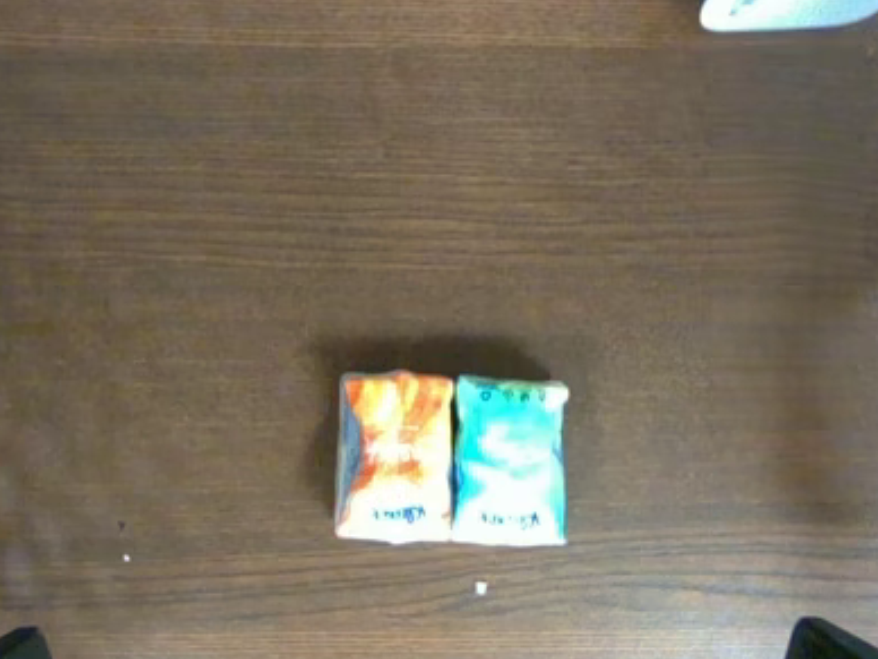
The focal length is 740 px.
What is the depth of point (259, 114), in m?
0.346
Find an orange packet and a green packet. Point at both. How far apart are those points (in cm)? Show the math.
Orange packet: at (394, 429), depth: about 32.7 cm
Green packet: at (510, 411), depth: about 32.5 cm
Gap in the image plane: about 5.2 cm
Depth gap = 32.7 - 32.5 = 0.2 cm
Total distance = sqrt(gap in the image plane^2 + depth gap^2) = sqrt(5.2^2 + 0.2^2) = 5.2 cm
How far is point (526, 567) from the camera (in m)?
0.362
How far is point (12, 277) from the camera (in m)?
0.346
